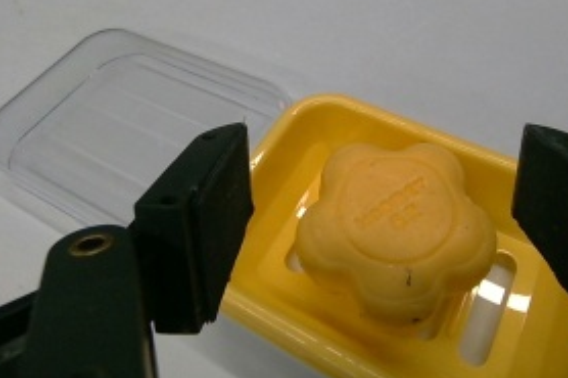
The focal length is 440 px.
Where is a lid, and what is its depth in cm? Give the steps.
Location: (95, 129)
Opposite edges: (41, 198), (208, 60)
Apparent span = √((208 - 41)² + (198 - 60)²) = 217 px
Physical span ≈ 10.6 cm
Depth = focal length × physical span / apparent span = 440 × 10.6 / 217 = 21.5 cm
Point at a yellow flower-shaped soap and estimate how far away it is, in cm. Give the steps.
Location: (395, 244)
Opposite edges: (345, 147), (432, 311)
Apparent span = √((432 - 345)² + (311 - 147)²) = 186 px
Physical span ≈ 6.1 cm
Depth = focal length × physical span / apparent span = 440 × 6.1 / 186 = 14.4 cm
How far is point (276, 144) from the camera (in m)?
0.172
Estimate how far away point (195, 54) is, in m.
0.254
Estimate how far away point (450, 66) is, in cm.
23.7
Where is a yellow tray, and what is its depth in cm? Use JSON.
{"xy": [544, 344], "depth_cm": 14.5}
